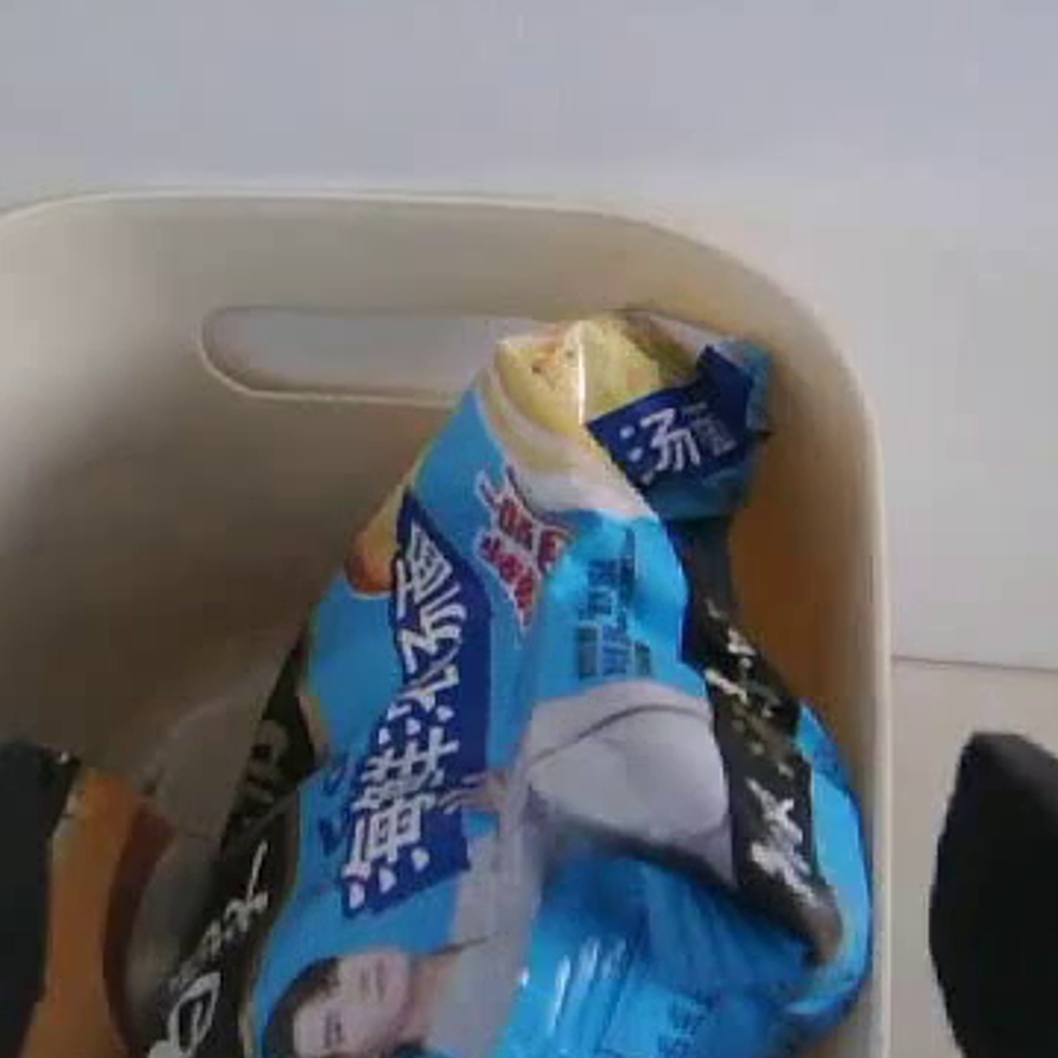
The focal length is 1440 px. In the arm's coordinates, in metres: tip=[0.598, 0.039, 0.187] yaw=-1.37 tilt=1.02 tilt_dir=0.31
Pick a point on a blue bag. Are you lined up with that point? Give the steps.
Blue bag: at (539, 921)
Going straight down, the gripper lands at: (563, 990)
Offset right in the picture ≈ -0.003 m
Offset up in the picture ≈ 0.007 m
Picture right, in the arm's axes = (cos(yaw), sin(yaw)) = (cos(-1.37), sin(-1.37)) = (0.199, -0.980)
Picture up, in the arm's axes = (-sin(yaw), cos(yaw)) = (0.980, 0.199)
Move = offset right × picture right + offset up × picture up = -0.003 × (0.199, -0.980) + 0.007 × (0.980, 0.199) = (0.006, 0.004) m
Goal = tip + move = (0.598, 0.039) + (0.006, 0.004) = (0.604, 0.043) m
Distance to move = √(0.006² + 0.004²) = 0.007 m
Lined up (within 0.02 m)? 0.007 < 0.02, so yes
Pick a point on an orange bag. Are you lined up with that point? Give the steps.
Orange bag: at (92, 983)
Going straight down, the gripper lands at: (563, 990)
Offset right in the picture ≈ -0.084 m
Offset up in the picture ≈ 0.025 m
Picture right, in the arm's axes = (cos(yaw), sin(yaw)) = (cos(-1.37), sin(-1.37)) = (0.199, -0.980)
Picture up, in the arm's axes = (-sin(yaw), cos(yaw)) = (0.980, 0.199)
Move = offset right × picture right + offset up × picture up = -0.084 × (0.199, -0.980) + 0.025 × (0.980, 0.199) = (0.008, 0.087) m
Goal = tip + move = (0.598, 0.039) + (0.008, 0.087) = (0.606, 0.126) m
Distance to move = √(0.008² + 0.087²) = 0.087 m
Lined up (within 0.02 m)? 0.087 ≥ 0.02, so no
